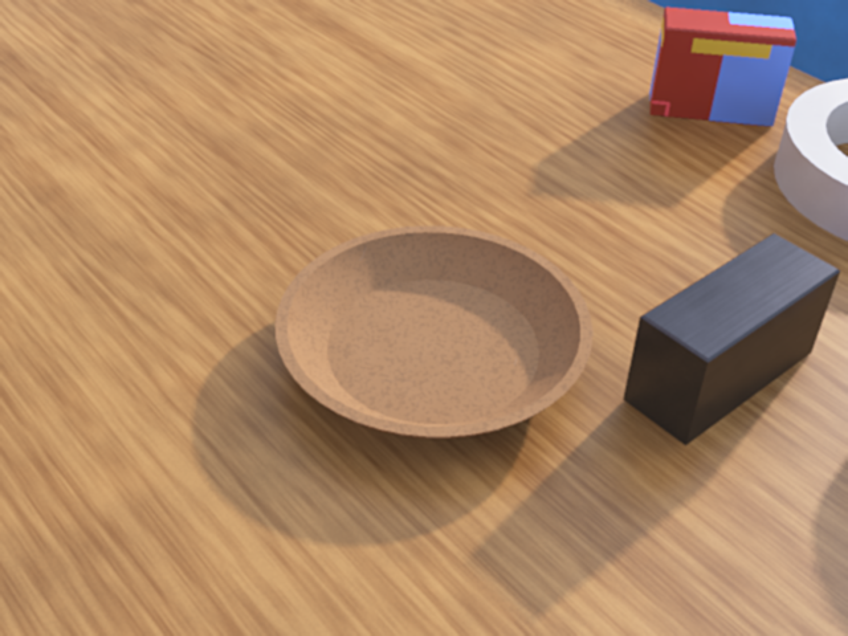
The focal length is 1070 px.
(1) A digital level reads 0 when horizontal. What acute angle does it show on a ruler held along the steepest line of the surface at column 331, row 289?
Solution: Around 42 deg
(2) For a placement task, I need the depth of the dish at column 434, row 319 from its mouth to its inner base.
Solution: Around 1.3 centimetres
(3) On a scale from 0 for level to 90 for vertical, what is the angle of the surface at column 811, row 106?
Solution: Around 0 deg
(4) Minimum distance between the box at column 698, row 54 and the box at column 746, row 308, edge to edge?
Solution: Around 14.2 centimetres
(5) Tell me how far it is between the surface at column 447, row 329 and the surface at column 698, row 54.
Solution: Around 19.9 centimetres
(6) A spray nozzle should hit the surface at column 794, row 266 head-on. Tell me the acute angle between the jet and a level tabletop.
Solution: Around 90 deg
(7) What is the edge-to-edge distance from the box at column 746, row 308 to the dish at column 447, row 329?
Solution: Around 1.4 centimetres
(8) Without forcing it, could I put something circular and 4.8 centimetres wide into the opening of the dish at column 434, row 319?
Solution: Yep
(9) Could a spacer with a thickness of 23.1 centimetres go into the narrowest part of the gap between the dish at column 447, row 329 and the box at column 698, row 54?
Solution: Nope
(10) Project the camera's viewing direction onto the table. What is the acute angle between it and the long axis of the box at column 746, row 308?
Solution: Around 49 deg
